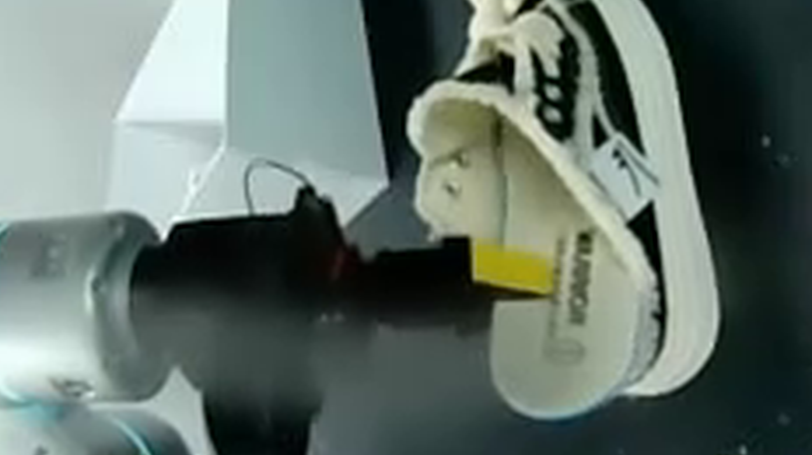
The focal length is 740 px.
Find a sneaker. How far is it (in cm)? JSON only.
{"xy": [554, 152], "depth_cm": 31.3}
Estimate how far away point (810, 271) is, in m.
0.295
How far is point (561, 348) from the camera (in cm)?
31.7
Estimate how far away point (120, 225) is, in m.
0.341
